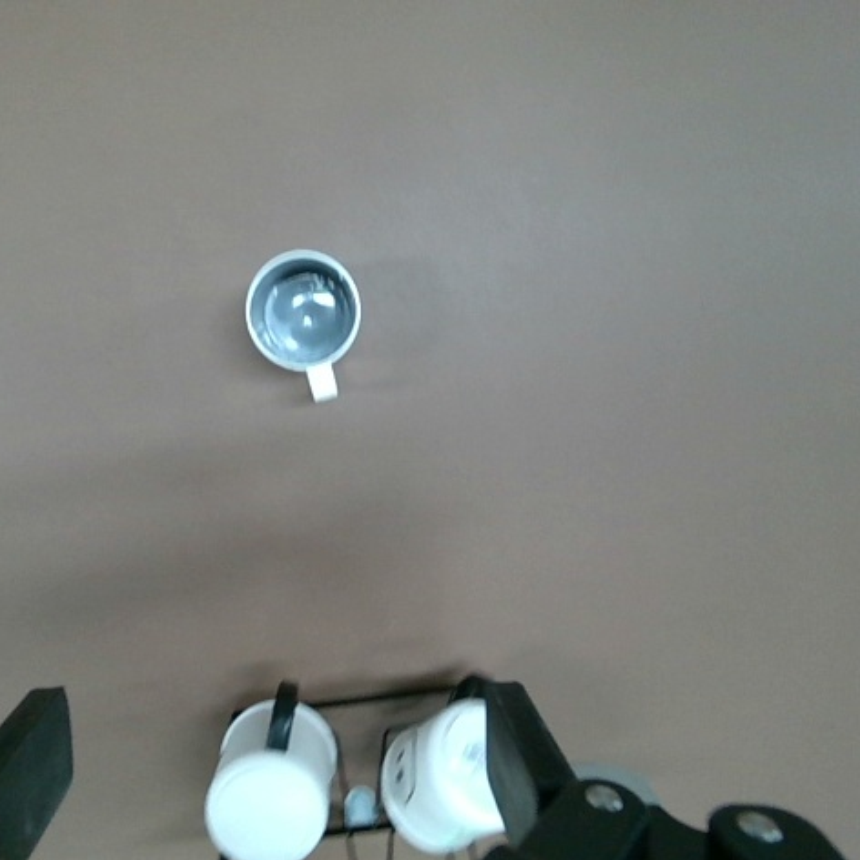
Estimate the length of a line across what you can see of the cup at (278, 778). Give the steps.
Actual size ≈ 8.2 cm
Edges: (218, 762), (329, 793)
Size in pixels = √((329 - 218)² + (793 - 762)²) = 115 px
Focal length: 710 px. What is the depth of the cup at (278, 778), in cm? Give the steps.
Distance = focal length × actual size / size in pixels = 710 × 8.2 / 115 = 50.6 cm
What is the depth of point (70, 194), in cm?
58.7
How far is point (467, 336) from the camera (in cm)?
59.7
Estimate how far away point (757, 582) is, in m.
0.620
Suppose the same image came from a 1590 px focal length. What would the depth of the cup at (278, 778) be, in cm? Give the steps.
Distance = focal length × actual size / size in pixels = 1590 × 8.2 / 115 = 113.4 cm
